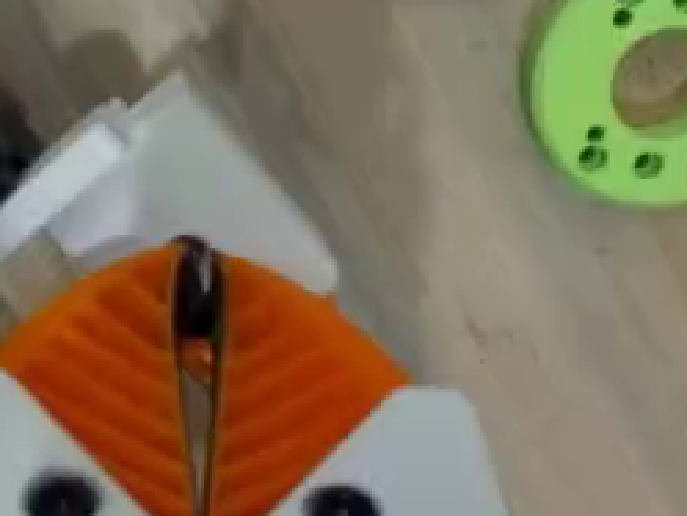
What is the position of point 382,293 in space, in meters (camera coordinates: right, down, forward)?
(0.014, 0.014, 0.400)

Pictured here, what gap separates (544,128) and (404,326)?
0.095m

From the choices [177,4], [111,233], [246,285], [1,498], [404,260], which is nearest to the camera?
[1,498]

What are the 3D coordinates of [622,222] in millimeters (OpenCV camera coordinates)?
(102, -14, 398)

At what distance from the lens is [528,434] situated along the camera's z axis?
1.402 feet

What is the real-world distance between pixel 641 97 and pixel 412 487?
27.9 cm

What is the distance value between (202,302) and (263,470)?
0.055 m

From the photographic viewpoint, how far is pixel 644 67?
14.80 inches

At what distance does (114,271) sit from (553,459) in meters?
0.294

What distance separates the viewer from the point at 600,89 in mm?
359

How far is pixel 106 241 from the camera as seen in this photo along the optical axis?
0.199 m

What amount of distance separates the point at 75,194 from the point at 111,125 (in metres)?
0.015

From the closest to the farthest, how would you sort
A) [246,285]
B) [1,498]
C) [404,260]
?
1. [1,498]
2. [246,285]
3. [404,260]

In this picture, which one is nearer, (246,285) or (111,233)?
(246,285)

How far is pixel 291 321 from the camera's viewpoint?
169mm

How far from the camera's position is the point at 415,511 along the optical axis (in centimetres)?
12.8

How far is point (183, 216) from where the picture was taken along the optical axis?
0.661ft

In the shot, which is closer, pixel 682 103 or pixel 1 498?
pixel 1 498

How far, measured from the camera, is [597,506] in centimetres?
44.2

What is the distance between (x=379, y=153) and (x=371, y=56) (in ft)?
0.118

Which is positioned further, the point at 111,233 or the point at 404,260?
the point at 404,260

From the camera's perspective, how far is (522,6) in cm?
36.6

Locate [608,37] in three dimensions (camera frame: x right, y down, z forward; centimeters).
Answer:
(8.7, -7.4, 35.3)
